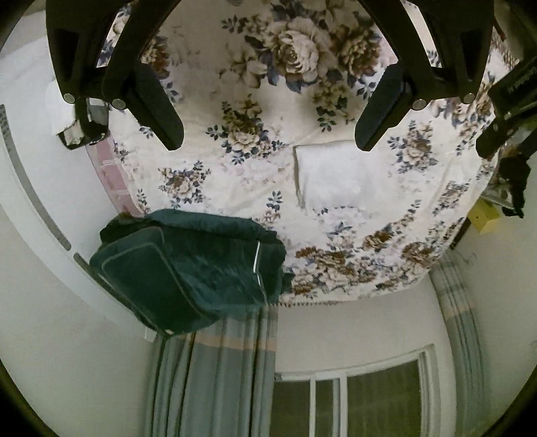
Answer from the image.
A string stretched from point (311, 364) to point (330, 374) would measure 17.5 centimeters.
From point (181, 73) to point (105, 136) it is 36.9 centimeters.
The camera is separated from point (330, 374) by 96.9 centimeters.
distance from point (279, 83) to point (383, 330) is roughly 154.7 centimeters
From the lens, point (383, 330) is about 110.5 centimeters away.
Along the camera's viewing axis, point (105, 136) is 51.4 centimeters out.
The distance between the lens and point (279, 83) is 43.6 centimeters.
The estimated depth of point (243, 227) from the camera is 75.2 centimeters.
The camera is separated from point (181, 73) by 41.8 centimeters.
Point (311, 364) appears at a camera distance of 100.2 centimeters.
